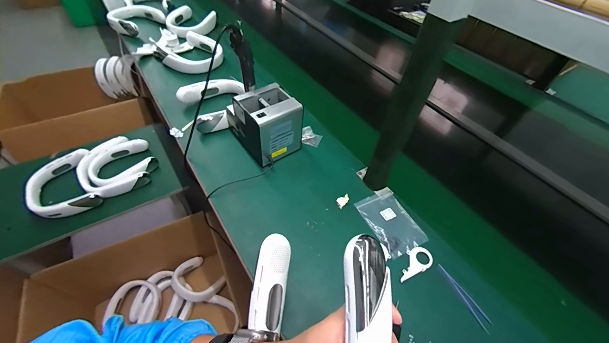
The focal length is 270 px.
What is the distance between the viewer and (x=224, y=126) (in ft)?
2.499

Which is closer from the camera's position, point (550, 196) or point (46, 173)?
point (46, 173)

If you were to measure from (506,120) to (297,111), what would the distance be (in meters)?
1.119

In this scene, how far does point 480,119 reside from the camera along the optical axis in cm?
127.6

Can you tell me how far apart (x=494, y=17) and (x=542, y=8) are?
49 mm

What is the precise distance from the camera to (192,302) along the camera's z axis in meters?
1.111

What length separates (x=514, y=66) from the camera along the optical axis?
117.8 cm

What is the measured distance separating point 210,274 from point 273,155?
0.857m

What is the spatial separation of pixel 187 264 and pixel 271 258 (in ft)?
3.182

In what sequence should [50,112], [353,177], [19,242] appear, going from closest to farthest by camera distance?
[353,177], [19,242], [50,112]

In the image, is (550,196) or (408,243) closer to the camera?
(408,243)

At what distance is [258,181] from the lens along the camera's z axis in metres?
0.660

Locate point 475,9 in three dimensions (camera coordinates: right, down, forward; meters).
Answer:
(0.234, -0.221, 0.363)

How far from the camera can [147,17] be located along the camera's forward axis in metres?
1.214

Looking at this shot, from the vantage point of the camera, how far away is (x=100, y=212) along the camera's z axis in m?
0.885

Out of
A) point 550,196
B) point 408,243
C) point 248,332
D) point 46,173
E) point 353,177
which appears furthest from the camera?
point 550,196

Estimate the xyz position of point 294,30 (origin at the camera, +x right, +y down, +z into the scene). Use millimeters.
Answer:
(-96, -1392, 2635)

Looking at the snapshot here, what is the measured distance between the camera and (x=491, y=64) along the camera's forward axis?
1.165 metres

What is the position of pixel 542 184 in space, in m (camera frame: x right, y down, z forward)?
(0.950, 0.051, 1.063)

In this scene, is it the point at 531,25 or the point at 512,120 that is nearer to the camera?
the point at 531,25

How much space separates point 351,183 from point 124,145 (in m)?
0.871

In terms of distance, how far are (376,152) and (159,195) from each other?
31.49 inches

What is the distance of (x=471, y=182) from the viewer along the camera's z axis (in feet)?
3.934
